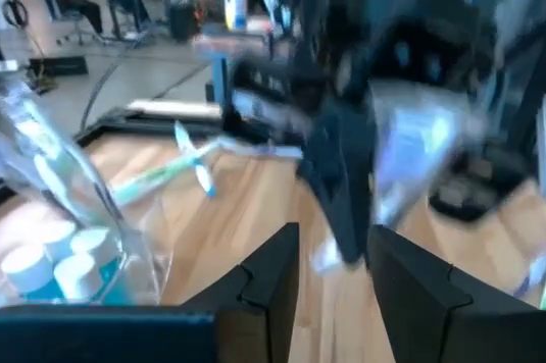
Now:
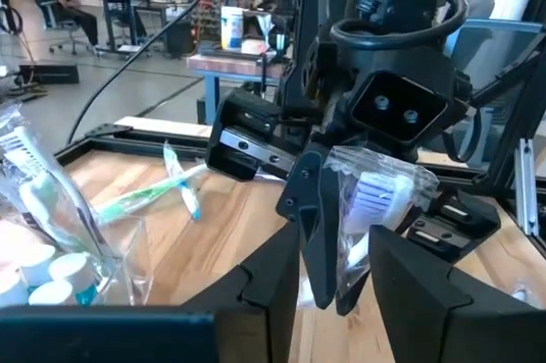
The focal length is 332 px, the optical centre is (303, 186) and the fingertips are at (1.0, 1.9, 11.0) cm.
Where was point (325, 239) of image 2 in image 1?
[350, 198]
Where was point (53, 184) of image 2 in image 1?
[69, 158]
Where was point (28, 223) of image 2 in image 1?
[47, 200]
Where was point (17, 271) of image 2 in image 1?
[41, 247]
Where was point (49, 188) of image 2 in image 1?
[65, 162]
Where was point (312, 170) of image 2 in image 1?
[332, 132]
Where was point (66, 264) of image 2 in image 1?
[87, 240]
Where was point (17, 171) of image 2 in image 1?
[32, 144]
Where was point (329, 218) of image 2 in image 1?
[353, 178]
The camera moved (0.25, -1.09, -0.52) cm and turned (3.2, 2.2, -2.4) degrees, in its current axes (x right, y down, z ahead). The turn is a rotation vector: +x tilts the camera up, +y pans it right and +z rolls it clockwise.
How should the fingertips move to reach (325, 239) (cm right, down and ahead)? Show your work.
In image 1: (350, 198)
Lens distortion: small
Without the rotation = (350, 198) rotated by (-3.2, -2.2, 2.4) degrees = (336, 218)
Shift in y = 218 − 239 = -21 px
Pixels from centre = 218 − 186 = 32 px
Depth = (focal length × move down − pixels from centre × move ahead) / shift = (332 × (-1.09) − 32 × (-0.52)) / (-21) = (-361.88 − (-16.64)) / (-21) = -345.24 / (-21) = 16.4 cm
Right of the camera = (x − centre x) × depth / focal length = (325 − 303) × 16.4 / 332 = 1.1 cm
Down from the camera = (y − centre y) × depth / focal length = (239 − 186) × 16.4 / 332 = 2.6 cm
Offset = (right, down, depth) − fingertips = (1.1, 2.6, 16.4) − (1.0, 1.9, 11.0) = (0.1, 0.7, 5.4) cm
Would the fingertips close on that exact spot? no
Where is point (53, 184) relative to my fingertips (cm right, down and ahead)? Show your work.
In image 1: (69, 158)
Lens distortion: small
Without the rotation = (69, 158) rotated by (-3.2, -2.2, 2.4) degrees = (51, 166)
Shift in y = 166 − 184 = -18 px
Pixels from centre = 166 − 186 = -20 px
Depth = (focal length × move down − pixels from centre × move ahead) / shift = (332 × (-1.09) − (-20) × (-0.52)) / (-18) = (-361.88 − 10.4) / (-18) = -372.28 / (-18) = 20.7 cm
Right of the camera ≈ -15.8 cm
Down from the camera ≈ -0.2 cm
Offset = (right, down, depth) − fingertips = (-15.8, -0.2, 20.7) − (1.0, 1.9, 11.0) = (-16.8, -2.1, 9.7) cm
Would the fingertips close on that exact spot? no
